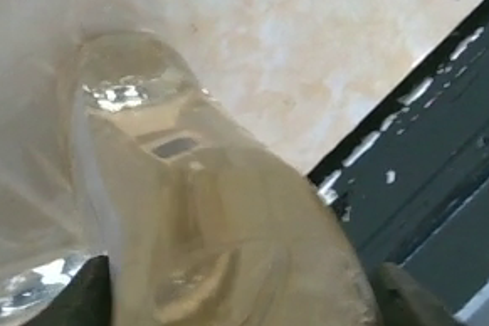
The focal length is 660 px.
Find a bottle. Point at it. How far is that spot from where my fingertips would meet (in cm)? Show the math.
Where the fingertips would meet: pixel (254, 280), depth ≈ 14.9 cm
Bottle: pixel (244, 321), depth ≈ 12.8 cm
Forward = object depth − fingertip depth = 12.8 − 14.9 = -2.1 cm
Right of the fingertips ≈ -0.2 cm
Down from the fingertips ≈ 0.5 cm
Distance = √(forward² + right² + down²) = √((-2.1)² + (-0.2)² + 0.5²) = 2.2 cm
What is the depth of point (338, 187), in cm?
28.5
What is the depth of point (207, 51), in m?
0.24
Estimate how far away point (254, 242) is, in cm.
13.4
